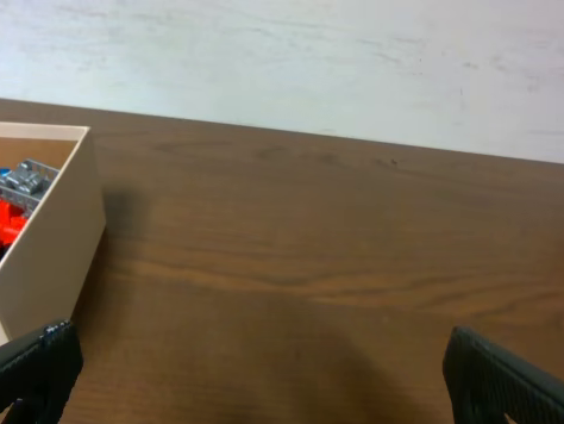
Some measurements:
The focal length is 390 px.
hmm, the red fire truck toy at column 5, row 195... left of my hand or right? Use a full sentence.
The side of the gripper that the red fire truck toy at column 5, row 195 is on is the left.
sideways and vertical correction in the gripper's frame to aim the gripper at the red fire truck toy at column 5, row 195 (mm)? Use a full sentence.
To center the red fire truck toy at column 5, row 195 on the tool axis, the gripper moves 185 mm to the left and 34 mm down.
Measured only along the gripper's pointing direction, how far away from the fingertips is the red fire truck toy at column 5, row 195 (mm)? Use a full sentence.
Only counting the approach direction, the red fire truck toy at column 5, row 195 is forward of the fingertip plane by 186 mm.
